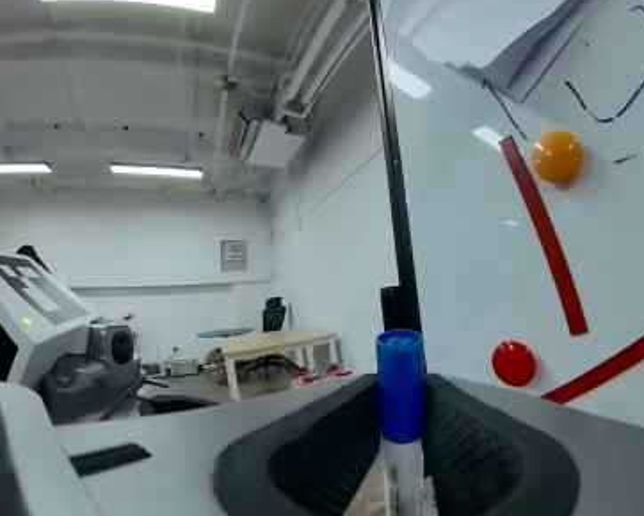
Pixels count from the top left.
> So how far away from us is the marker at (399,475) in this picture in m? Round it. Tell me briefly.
Looks like 0.10 m.
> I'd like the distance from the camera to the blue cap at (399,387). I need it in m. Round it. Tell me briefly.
Estimated at 0.09 m.
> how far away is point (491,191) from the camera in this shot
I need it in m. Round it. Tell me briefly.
It's roughly 0.15 m from the lens.
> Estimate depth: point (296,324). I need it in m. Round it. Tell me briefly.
Estimated at 3.93 m.
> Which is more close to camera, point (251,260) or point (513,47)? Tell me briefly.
Point (513,47) is closest.
